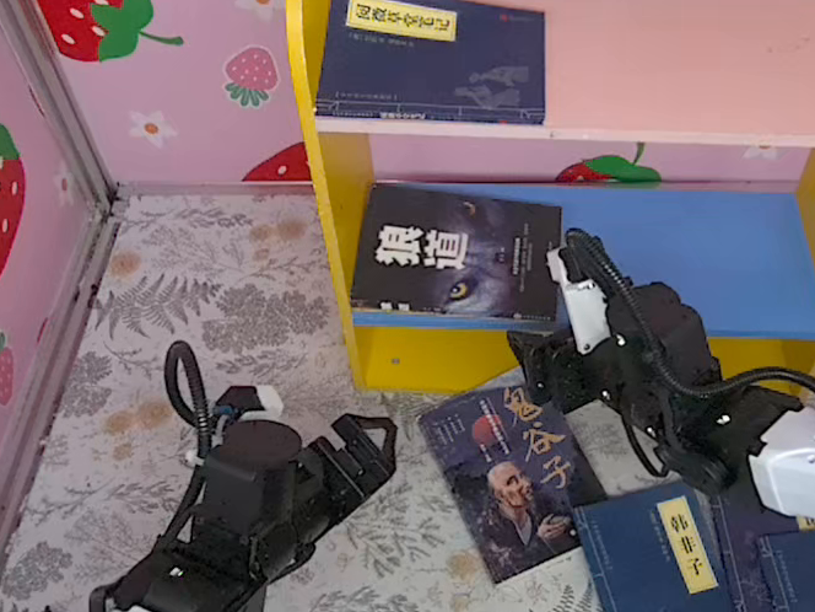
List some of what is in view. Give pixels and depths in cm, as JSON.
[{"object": "black wolf cover book", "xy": [419, 252], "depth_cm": 94.1}]
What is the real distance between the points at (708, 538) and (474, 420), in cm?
27.4
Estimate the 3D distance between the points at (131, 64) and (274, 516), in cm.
70.6
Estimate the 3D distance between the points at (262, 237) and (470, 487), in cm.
46.7
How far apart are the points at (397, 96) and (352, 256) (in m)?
0.254
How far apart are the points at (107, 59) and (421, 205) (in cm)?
46.7
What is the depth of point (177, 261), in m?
1.170
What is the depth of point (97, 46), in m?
1.096
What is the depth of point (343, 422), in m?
0.759
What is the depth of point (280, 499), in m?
0.651
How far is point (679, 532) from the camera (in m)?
0.905
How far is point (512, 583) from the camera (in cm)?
88.7
